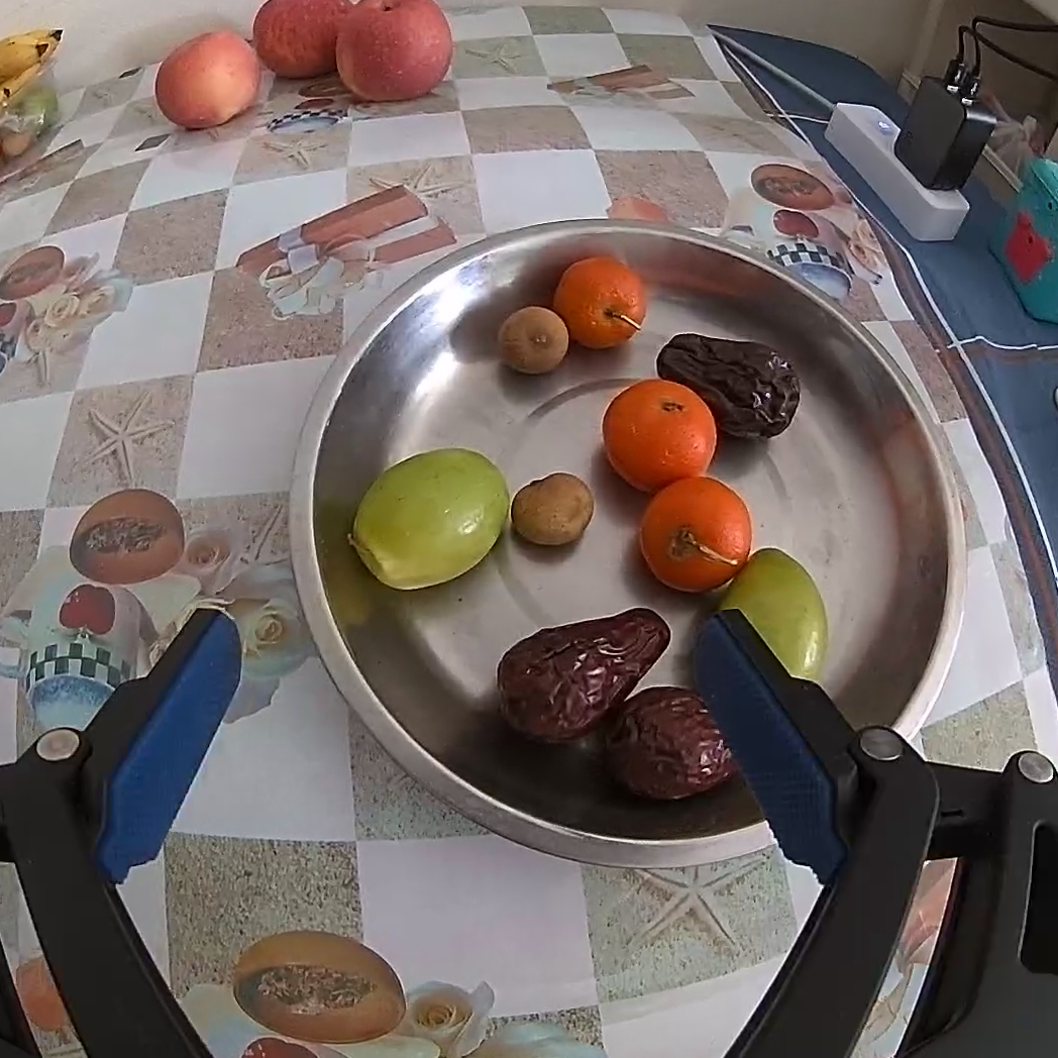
Could you tell me the width of the small brown fruit located at (530, 334)? Use cm.
My estimate is 2.6 centimetres.
Could a parallel gripper set to 3 centimetres close around the green oval fruit located at (429, 517)? Answer yes or no.
no
What's the distance from my viewpoint to the steel bowl located at (856, 489)? Use cm.
Looks like 20.5 centimetres.
